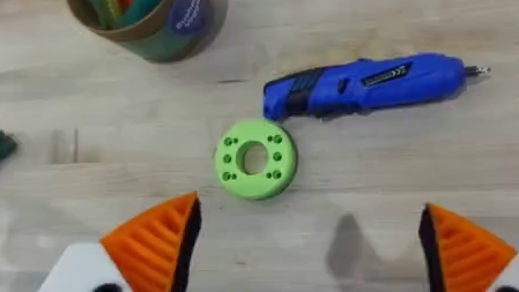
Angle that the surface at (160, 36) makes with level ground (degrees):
84
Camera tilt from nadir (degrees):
24
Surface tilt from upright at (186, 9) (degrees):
5
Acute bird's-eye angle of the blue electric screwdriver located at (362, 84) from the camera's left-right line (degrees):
2
